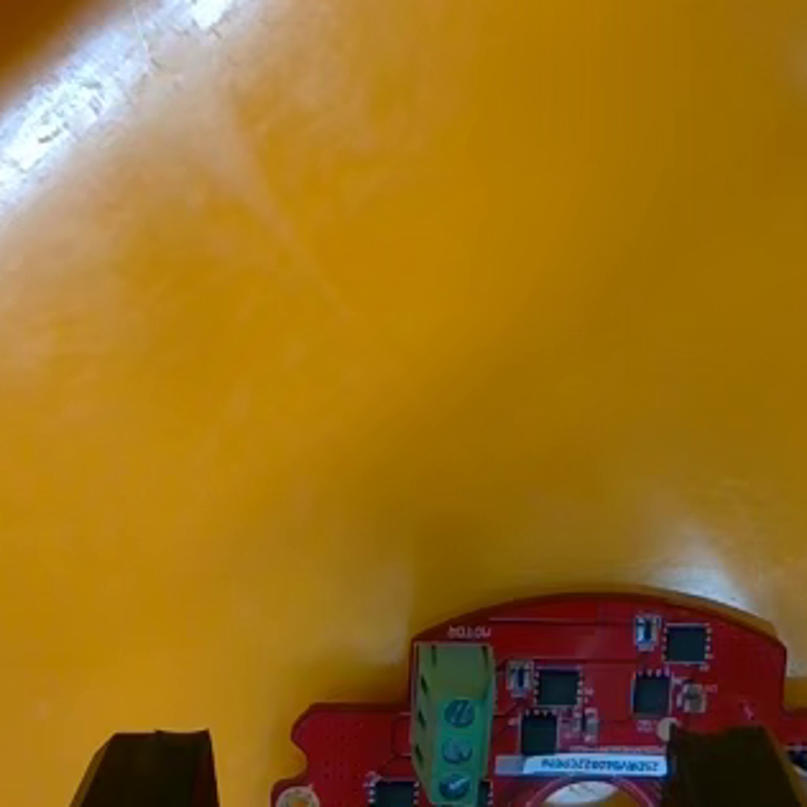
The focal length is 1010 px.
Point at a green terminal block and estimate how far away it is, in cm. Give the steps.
Position in the image: (453, 695)
Edge pixels: (447, 805), (456, 644)
Apparent size = sqrt((456 - 447)^2 + (805 - 644)^2) = 161 px
Real size ≈ 2.1 cm
Depth = focal length * real size / apparent size = 1010 * 2.1 / 161 = 13.2 cm
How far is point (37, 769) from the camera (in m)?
0.145
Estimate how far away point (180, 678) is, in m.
0.142
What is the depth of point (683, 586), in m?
0.141
